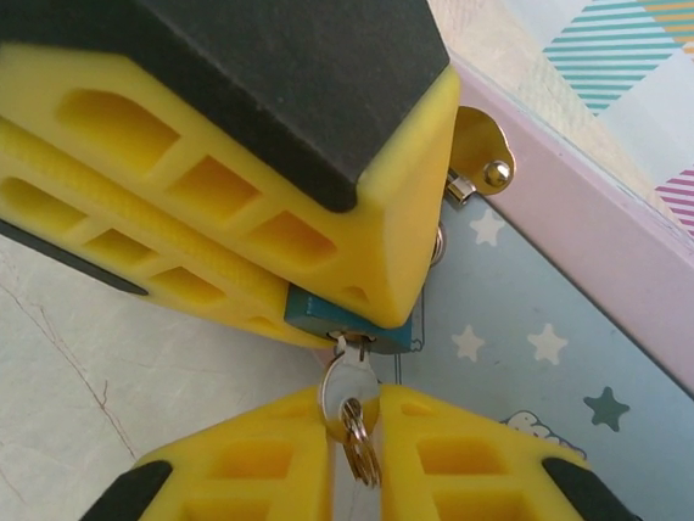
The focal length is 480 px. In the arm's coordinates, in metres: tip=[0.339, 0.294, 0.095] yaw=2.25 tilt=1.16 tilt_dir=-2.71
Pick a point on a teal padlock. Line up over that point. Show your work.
Teal padlock: at (345, 324)
Where the gripper would land: (229, 478)
Offset right in the image ≈ -0.014 m (measured parallel to the ground, though from here the point appears right of the landing spot)
Offset up in the image ≈ 0.006 m
Image right, in the arm's axes = (cos(yaw), sin(yaw)) = (cos(2.25), sin(2.25)) = (-0.628, 0.778)
Image up, in the arm's axes = (-sin(yaw), cos(yaw)) = (-0.778, -0.628)
Move = offset right × image right + offset up × image up = -0.014 × (-0.628, 0.778) + 0.006 × (-0.778, -0.628) = (0.004, -0.015) m
Goal = tip + move = (0.339, 0.294) + (0.004, -0.015) = (0.343, 0.279) m
Distance to move = √(0.004² + (-0.015)²) = 0.016 m
Lined up already (within 0.02 m)? 0.016 < 0.02, so yes
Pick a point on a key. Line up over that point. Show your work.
Key: at (346, 377)
Where the gripper would land: (229, 478)
Offset right in the image ≈ -0.009 m (measured parallel to the ground, though from here the point appears right of the landing spot)
Offset up in the image ≈ 0.001 m
Image right, in the arm's axes = (cos(yaw), sin(yaw)) = (cos(2.25), sin(2.25)) = (-0.628, 0.778)
Image up, in the arm's axes = (-sin(yaw), cos(yaw)) = (-0.778, -0.628)
Move = offset right × image right + offset up × image up = -0.009 × (-0.628, 0.778) + 0.001 × (-0.778, -0.628) = (0.005, -0.008) m
Goal = tip + move = (0.339, 0.294) + (0.005, -0.008) = (0.344, 0.286) m
Distance to move = √(0.005² + (-0.008)²) = 0.009 m
Lined up already (within 0.02 m)? 0.009 < 0.02, so yes
